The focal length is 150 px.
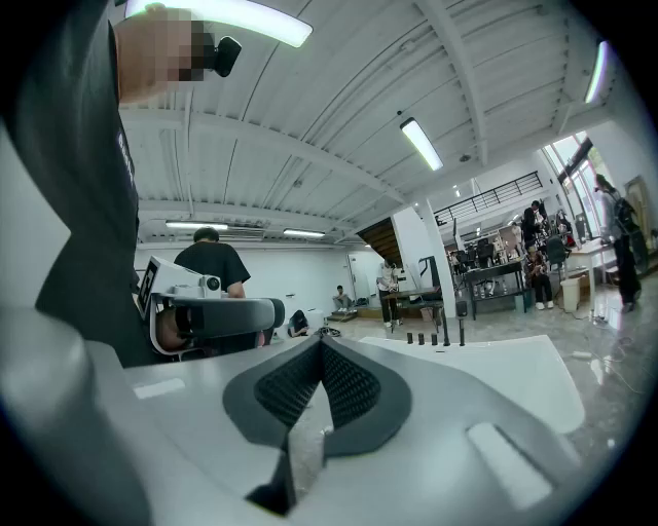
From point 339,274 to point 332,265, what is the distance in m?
0.448

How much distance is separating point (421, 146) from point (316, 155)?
1.350 m

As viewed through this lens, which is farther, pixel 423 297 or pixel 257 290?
pixel 257 290

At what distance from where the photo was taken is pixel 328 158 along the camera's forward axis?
1.927m

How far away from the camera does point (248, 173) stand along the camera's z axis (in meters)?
1.978

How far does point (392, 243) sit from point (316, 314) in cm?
337.6

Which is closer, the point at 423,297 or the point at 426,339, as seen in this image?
the point at 426,339

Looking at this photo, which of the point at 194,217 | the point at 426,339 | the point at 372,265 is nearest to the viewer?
the point at 426,339

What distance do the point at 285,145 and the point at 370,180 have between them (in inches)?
63.71

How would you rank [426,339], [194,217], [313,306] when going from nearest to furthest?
1. [426,339]
2. [194,217]
3. [313,306]

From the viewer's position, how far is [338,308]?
17.545 feet

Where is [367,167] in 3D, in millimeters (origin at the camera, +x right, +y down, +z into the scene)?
(705, -1526, 2340)

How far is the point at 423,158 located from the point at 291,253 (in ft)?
13.841

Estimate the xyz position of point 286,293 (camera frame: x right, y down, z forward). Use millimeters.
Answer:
(-1191, 1056, 4557)

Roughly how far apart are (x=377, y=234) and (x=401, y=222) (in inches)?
47.17

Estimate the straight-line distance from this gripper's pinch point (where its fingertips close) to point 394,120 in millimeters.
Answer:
2367

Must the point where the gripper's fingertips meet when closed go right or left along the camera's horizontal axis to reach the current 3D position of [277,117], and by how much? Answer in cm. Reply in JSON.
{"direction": "left", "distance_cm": 51.0}

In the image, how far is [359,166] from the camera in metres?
2.297

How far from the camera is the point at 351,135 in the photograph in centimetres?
165.7

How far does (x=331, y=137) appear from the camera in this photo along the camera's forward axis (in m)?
1.663

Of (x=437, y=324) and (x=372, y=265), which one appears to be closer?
(x=437, y=324)

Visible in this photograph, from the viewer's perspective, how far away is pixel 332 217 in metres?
4.074

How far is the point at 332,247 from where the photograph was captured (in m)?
5.559

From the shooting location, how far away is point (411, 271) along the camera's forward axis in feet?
11.937

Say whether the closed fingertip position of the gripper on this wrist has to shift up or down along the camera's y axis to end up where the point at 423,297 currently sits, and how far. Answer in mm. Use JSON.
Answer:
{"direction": "down", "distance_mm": 924}

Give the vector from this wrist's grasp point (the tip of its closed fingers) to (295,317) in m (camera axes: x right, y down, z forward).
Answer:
(-0.669, 1.287, 3.218)

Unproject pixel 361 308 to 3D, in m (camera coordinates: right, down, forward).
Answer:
(1.089, 1.530, 4.522)
